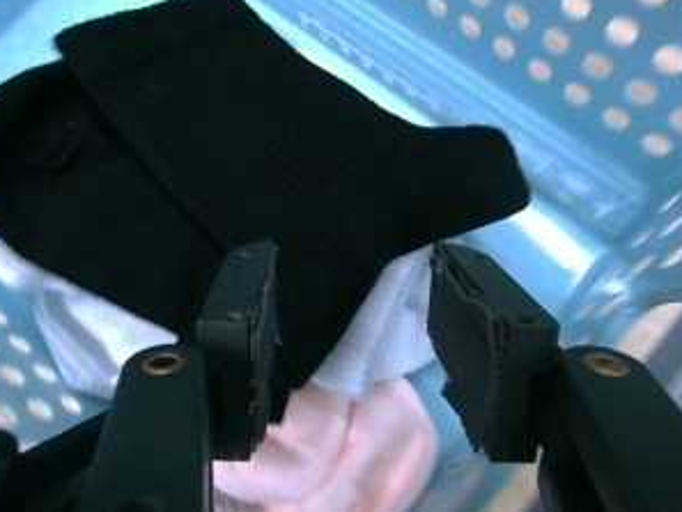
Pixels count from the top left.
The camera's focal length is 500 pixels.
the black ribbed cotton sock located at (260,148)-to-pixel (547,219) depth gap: 27 mm
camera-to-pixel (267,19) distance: 218 mm
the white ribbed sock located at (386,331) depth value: 154 mm
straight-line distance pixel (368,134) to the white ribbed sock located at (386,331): 64 mm
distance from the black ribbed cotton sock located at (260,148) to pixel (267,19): 90 mm
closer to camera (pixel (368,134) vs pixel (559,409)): Pixel (559,409)
